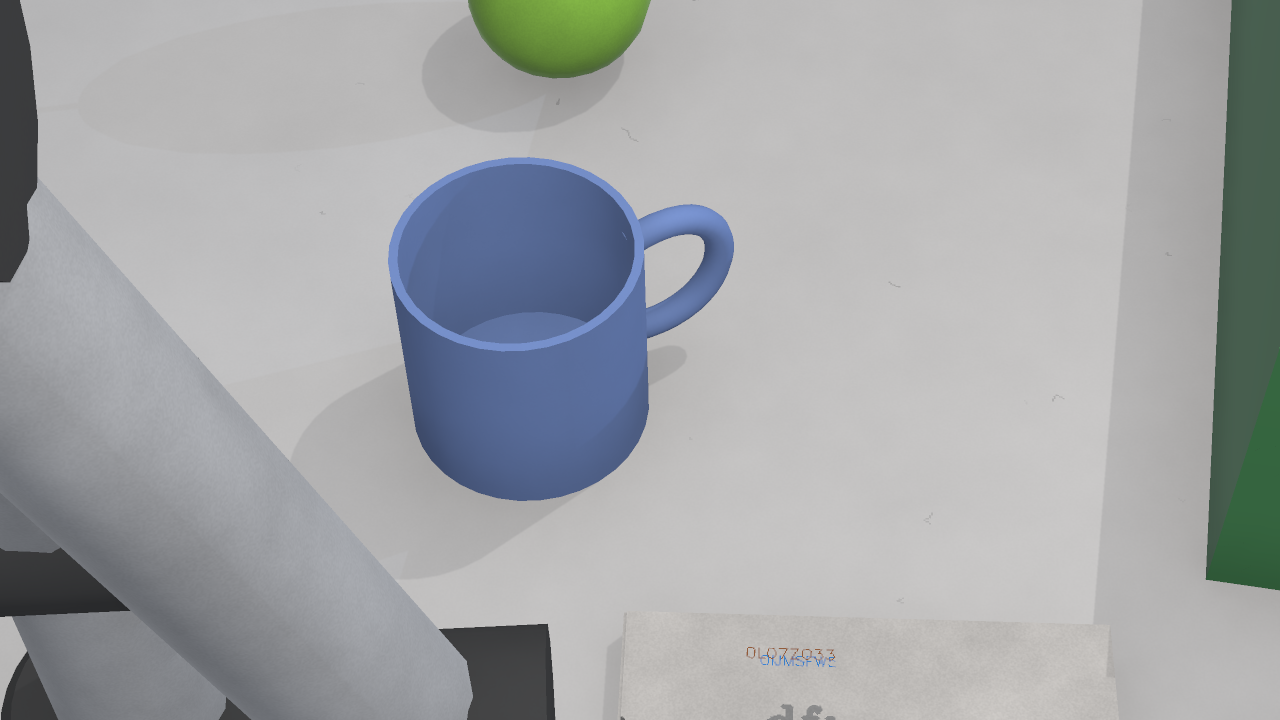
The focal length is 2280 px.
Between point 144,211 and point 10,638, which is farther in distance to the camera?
point 144,211

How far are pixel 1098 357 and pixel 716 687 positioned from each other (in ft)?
0.64

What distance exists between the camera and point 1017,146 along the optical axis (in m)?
0.85

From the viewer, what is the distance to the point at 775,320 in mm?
805

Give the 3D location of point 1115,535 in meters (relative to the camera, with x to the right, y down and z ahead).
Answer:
(0.156, 0.058, 0.746)

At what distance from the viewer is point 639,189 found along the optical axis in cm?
84.5

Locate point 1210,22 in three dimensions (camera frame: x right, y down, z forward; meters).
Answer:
(0.224, -0.132, 0.894)

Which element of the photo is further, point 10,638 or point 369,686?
point 10,638

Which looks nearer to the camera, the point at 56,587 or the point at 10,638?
the point at 56,587

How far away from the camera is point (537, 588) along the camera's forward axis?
738mm

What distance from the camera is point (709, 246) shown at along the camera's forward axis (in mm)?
761

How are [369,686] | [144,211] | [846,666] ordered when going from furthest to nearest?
[144,211] > [846,666] > [369,686]

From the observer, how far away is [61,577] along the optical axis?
567mm

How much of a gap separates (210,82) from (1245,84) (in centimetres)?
39.0

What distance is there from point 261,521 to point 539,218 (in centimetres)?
27.7

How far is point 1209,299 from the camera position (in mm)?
807

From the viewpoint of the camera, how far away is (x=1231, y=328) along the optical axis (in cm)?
75.7

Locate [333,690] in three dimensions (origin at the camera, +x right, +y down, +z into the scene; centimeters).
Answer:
(-7.4, 8.0, 55.1)

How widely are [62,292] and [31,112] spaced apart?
0.115ft

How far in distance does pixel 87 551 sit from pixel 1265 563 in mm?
394

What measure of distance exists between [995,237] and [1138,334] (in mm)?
65

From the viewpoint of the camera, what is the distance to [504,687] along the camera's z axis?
60.3cm

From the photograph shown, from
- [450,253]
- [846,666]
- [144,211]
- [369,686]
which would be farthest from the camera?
[144,211]
